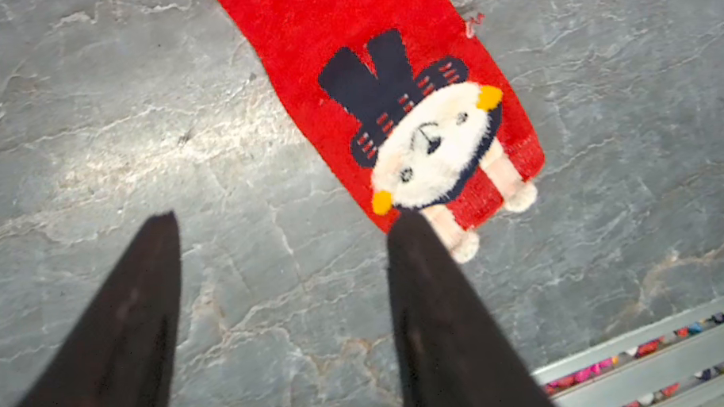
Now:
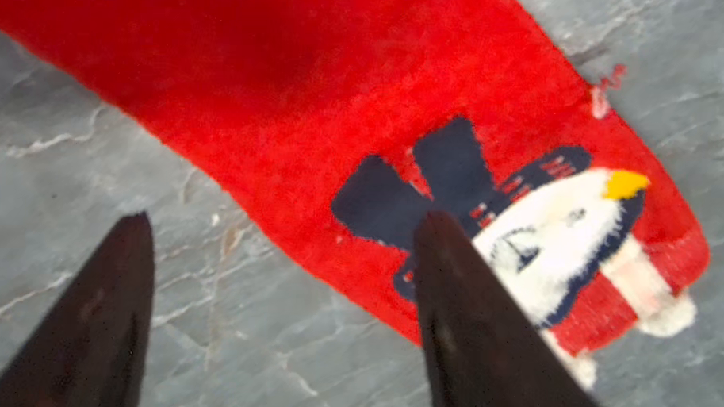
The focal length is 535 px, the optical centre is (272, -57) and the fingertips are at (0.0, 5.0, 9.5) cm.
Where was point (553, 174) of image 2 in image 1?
[446, 78]
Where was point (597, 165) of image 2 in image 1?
[473, 78]
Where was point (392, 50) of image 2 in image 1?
out of view
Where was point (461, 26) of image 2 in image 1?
out of view
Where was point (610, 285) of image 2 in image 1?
[486, 176]
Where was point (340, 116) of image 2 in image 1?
[328, 14]
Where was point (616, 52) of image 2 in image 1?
[480, 10]
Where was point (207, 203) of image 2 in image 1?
[244, 68]
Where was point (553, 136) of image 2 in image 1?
[445, 49]
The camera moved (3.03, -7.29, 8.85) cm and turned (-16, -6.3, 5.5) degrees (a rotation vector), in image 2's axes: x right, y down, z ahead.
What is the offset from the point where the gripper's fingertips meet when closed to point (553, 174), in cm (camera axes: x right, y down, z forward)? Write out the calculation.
In image 1: (446, 78)
Lens distortion: small
Corrected for the turn = (446, 78) rotated by (16, 6.3, -5.5) degrees = (514, -92)
Parallax in y = -92 − 174 = -266 px
Pixels from centre = -92 − (-57) = -35 px
Depth = (focal length × move down − pixels from centre × move ahead) ÷ parallax = (535 × (-7.29) − (-35) × 8.85) ÷ (-266) = (-3900.15 − (-309.75)) ÷ (-266) = -3590.4 ÷ (-266) = 13.5 cm
Right of the camera ≈ 7.1 cm
Down from the camera ≈ 5.5 cm
Offset = (right, down, depth) − fingertips = (7.1, 5.5, 13.5) − (0.0, 5.0, 9.5) = (7.1, 0.5, 4.0) cm
Between the fingers? no
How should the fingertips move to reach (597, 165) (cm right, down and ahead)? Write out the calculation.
In image 1: (473, 78)
Lens distortion: small
Corrected for the turn = (473, 78) rotated by (16, 6.3, -5.5) degrees = (542, -94)
Parallax in y = -94 − 165 = -259 px
Pixels from centre = -94 − (-57) = -37 px
Depth = (focal length × move down − pixels from centre × move ahead) ÷ parallax = (535 × (-7.29) − (-37) × 8.85) ÷ (-259) = (-3900.15 − (-327.45)) ÷ (-259) = -3572.7 ÷ (-259) = 13.8 cm
Right of the camera ≈ 8.4 cm
Down from the camera ≈ 5.4 cm
Offset = (right, down, depth) − fingertips = (8.4, 5.4, 13.8) − (0.0, 5.0, 9.5) = (8.4, 0.4, 4.3) cm
Between the fingers? no
